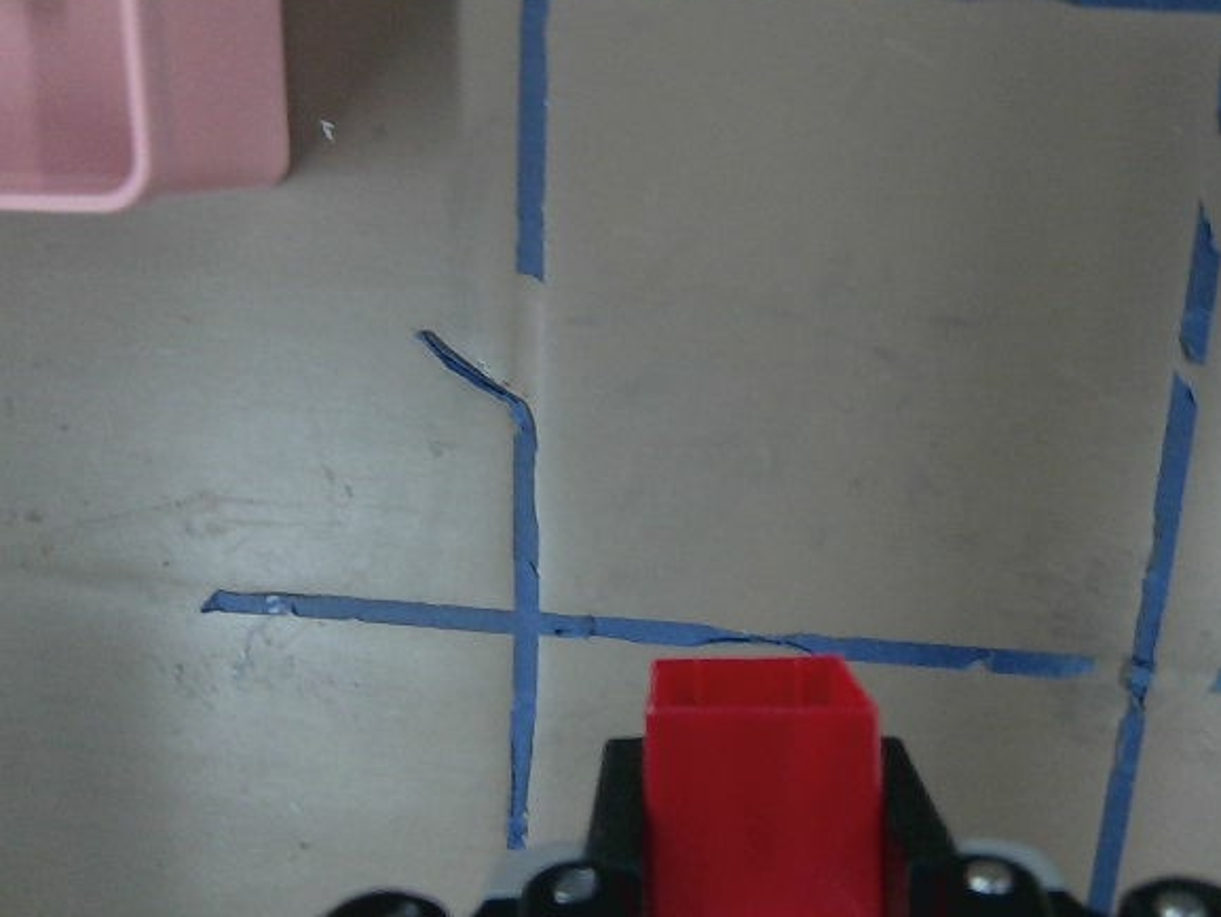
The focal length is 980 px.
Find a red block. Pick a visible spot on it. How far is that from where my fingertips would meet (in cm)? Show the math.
Where the fingertips would meet: pixel (752, 797), depth ~ 16.0 cm
Red block: pixel (763, 761), depth ~ 13.3 cm
Forward = object depth - fingertip depth = 13.3 - 16.0 = -2.7 cm
Right of the fingertips ~ 0.0 cm
Down from the fingertips ~ -1.5 cm
Distance = sqrt(forward**2 + right**2 + down**2) = sqrt((-2.7)**2 + 0.0**2 + (-1.5)**2) = 3.1 cm
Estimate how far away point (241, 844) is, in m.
0.423
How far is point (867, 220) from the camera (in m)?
0.345
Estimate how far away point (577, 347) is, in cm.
36.3
